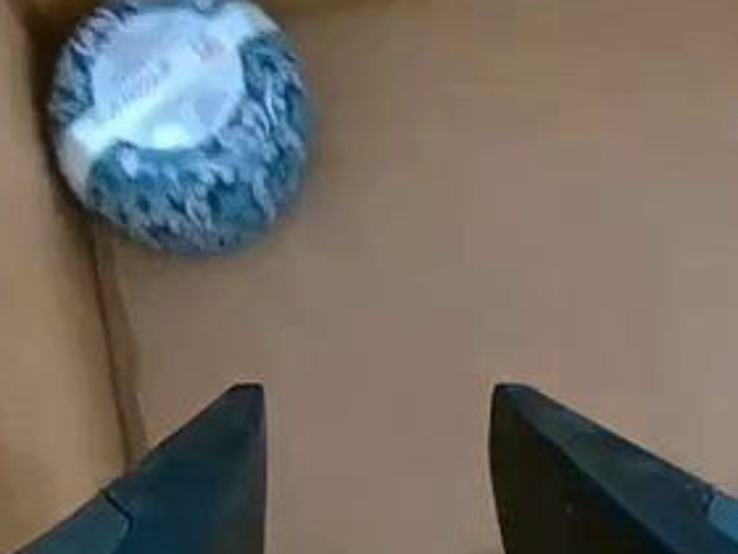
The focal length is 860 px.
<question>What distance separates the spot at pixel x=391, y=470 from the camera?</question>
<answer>22.0cm</answer>
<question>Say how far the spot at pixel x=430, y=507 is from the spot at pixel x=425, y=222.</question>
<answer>7.6cm</answer>
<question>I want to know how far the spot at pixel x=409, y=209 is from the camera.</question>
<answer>23.6cm</answer>
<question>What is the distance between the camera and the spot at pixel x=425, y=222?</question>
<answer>23.6cm</answer>
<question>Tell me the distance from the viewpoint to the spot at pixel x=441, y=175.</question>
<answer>23.9cm</answer>
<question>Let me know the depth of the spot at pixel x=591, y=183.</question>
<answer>24.4cm</answer>
